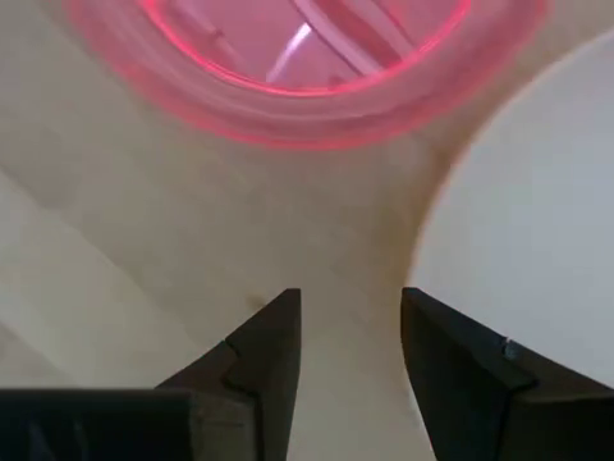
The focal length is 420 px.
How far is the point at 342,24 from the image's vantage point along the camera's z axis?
12.6 cm

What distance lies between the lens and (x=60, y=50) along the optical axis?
0.130 meters

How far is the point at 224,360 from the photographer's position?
2.61 inches

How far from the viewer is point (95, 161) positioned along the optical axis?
136 millimetres

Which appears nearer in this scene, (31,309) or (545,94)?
(545,94)

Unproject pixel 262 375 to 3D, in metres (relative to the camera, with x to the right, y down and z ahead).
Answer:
(-0.007, 0.022, 0.062)

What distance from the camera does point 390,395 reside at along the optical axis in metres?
0.152

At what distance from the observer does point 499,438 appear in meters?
0.061

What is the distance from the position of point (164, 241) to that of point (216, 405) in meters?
0.109

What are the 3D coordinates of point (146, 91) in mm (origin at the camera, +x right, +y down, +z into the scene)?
(-51, -44, 131)

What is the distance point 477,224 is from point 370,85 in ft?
0.184

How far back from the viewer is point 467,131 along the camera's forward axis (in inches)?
5.26

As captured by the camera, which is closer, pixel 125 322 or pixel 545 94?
pixel 545 94

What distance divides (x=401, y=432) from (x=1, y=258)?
6.18 inches

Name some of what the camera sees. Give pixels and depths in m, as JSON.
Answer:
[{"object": "peach plate", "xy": [590, 192], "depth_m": 0.133}, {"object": "red-pink plate", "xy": [307, 64], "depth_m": 0.129}]

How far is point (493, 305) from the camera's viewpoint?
0.458 ft

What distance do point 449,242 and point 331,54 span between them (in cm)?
7.0
